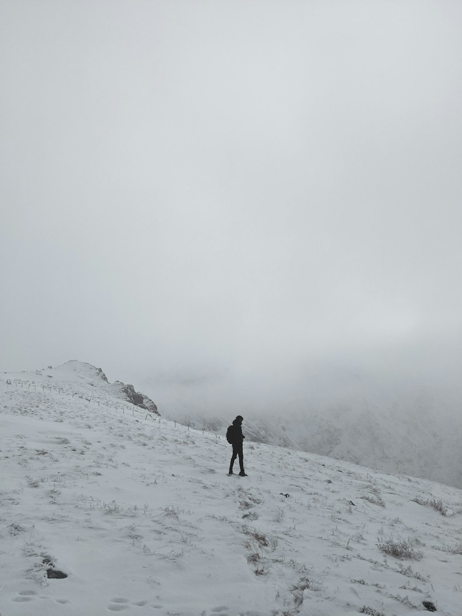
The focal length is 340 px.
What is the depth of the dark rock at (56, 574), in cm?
558.6
